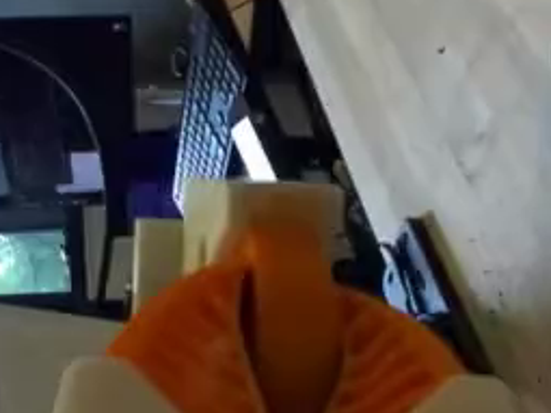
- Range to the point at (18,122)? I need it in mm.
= 1621
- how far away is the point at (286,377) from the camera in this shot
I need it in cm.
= 16.9
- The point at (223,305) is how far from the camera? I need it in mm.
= 172
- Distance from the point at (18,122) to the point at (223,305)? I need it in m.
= 1.549
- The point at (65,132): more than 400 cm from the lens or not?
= No.
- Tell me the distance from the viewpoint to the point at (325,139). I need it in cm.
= 78.7
